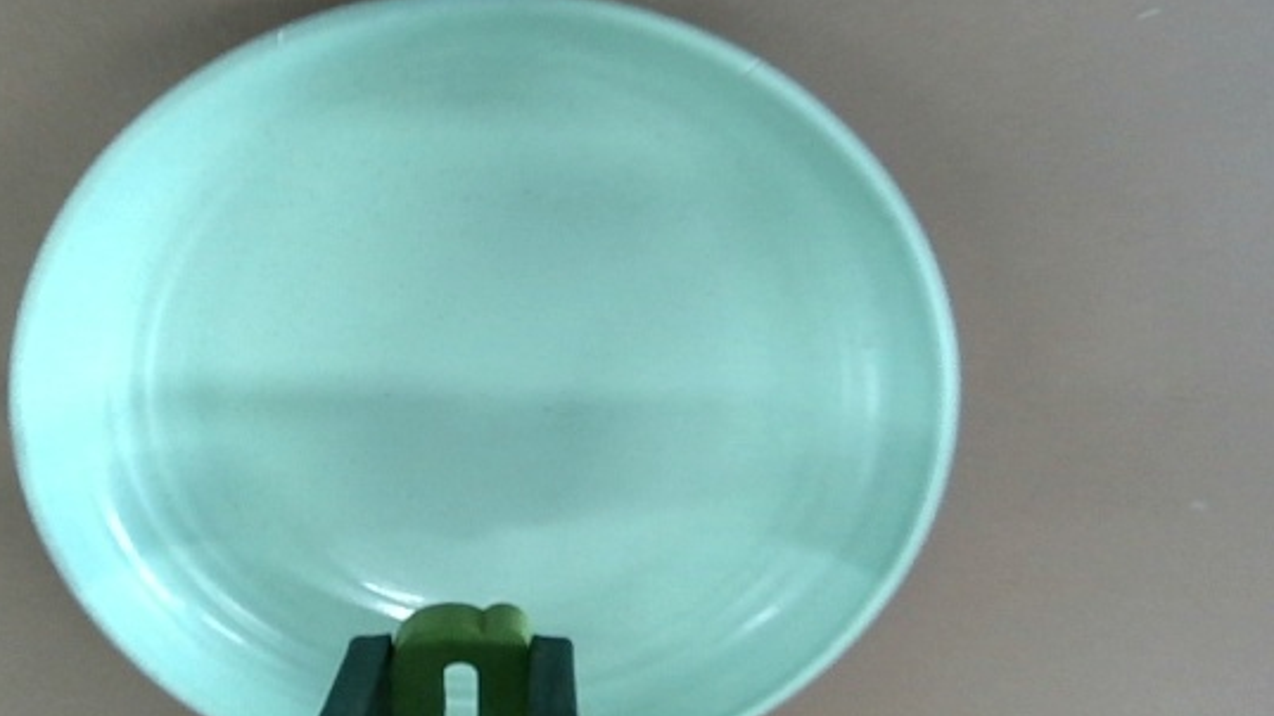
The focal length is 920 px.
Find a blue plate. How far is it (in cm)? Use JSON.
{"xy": [480, 295], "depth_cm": 20.0}
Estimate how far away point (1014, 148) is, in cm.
19.4
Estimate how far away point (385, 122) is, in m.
0.180
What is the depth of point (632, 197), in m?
0.190
